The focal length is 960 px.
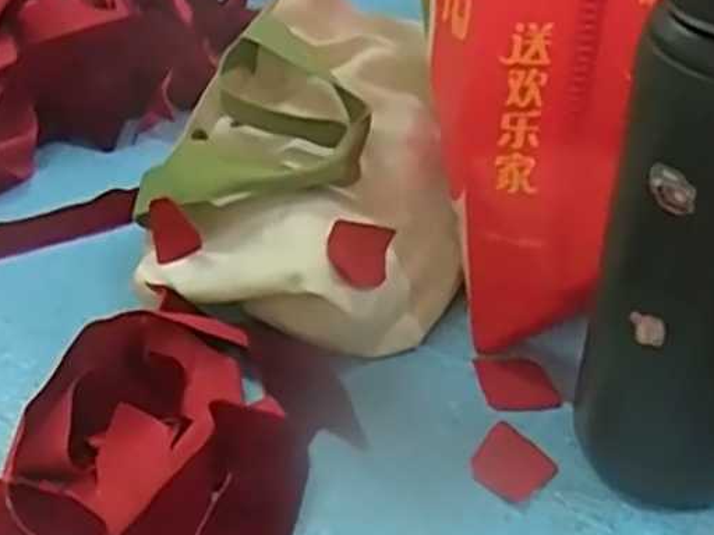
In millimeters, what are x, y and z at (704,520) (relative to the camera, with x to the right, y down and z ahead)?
(148, 108, 415)

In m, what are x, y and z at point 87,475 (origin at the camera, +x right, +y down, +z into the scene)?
(-0.125, 0.096, 0.435)

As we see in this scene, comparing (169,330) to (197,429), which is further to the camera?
(169,330)

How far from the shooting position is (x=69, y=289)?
21.54 inches

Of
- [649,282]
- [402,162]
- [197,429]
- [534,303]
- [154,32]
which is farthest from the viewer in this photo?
[154,32]

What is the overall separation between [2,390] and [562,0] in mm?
329

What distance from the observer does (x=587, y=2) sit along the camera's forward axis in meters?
0.413

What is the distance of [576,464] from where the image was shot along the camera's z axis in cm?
43.9

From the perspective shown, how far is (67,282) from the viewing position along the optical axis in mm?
553

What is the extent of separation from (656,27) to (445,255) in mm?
207

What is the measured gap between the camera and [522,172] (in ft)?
1.469

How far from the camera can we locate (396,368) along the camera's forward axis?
19.38 inches

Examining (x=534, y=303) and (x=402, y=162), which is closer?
(x=534, y=303)

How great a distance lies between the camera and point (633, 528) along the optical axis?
0.412m

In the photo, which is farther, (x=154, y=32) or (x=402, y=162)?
(x=154, y=32)

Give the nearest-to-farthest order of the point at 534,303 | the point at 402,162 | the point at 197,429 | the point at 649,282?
the point at 649,282 → the point at 197,429 → the point at 534,303 → the point at 402,162

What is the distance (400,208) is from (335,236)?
0.051 meters

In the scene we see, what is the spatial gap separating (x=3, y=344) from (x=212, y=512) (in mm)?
185

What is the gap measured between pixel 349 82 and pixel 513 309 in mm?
167

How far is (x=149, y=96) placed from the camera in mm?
671

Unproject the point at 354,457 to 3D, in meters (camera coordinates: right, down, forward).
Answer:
(-0.001, 0.089, 0.447)

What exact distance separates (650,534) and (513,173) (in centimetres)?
16.9

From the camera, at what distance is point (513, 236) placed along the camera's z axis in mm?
452
